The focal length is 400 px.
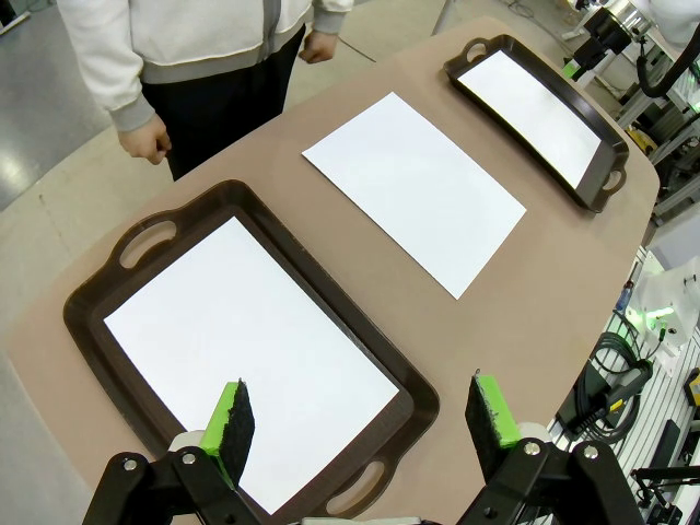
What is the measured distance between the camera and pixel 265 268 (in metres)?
0.470

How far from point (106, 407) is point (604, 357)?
0.878 meters

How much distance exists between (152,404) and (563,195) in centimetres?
70.6

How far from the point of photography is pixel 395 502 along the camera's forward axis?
1.335 feet

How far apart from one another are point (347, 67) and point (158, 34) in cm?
161.2

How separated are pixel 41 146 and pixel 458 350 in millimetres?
1949

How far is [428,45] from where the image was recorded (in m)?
0.696

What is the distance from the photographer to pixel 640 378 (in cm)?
63.7

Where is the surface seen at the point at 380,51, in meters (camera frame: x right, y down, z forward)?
(0.177, -1.194, 1.971)

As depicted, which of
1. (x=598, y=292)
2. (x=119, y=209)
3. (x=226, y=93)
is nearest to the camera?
(x=598, y=292)

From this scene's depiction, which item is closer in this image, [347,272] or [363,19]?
[347,272]

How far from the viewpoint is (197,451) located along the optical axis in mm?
97

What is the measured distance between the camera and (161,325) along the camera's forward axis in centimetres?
42.1

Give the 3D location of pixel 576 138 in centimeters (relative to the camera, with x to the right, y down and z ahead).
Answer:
(46.8, -26.3, 68.5)

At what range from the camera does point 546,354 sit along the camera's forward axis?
51.0 centimetres

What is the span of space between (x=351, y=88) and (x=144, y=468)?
63.2cm

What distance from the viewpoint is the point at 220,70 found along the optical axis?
58.3 centimetres

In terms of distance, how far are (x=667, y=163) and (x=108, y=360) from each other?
9.229ft

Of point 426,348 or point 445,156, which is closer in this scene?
point 426,348

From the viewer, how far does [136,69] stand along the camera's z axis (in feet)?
1.504

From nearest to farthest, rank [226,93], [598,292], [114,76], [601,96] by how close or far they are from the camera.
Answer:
[114,76] < [598,292] < [226,93] < [601,96]

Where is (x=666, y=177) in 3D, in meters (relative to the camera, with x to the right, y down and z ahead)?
(1.951, -0.545, 1.810)
